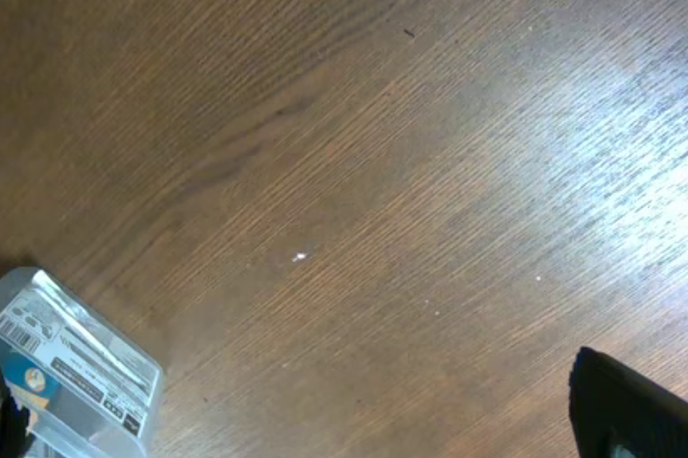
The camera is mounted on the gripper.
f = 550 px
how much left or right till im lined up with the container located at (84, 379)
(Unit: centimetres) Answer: From here, 9.2 cm left.
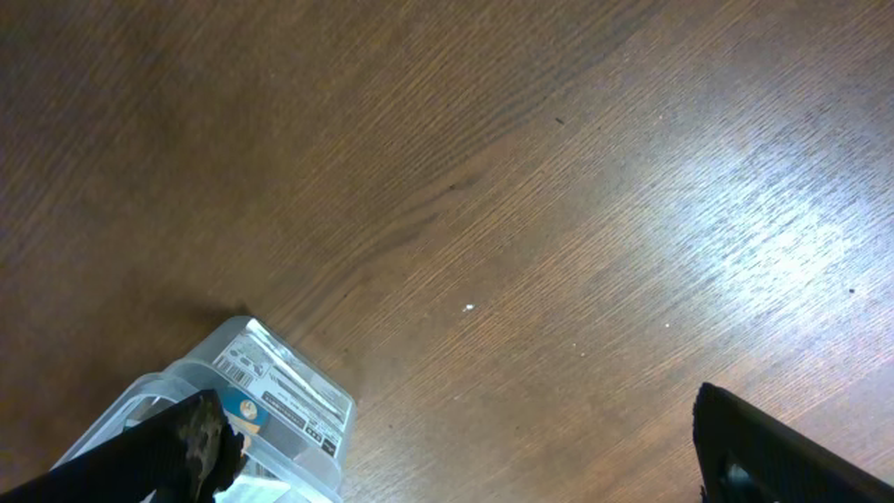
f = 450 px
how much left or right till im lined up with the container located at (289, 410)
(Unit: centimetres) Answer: From here, 9.2 cm left.
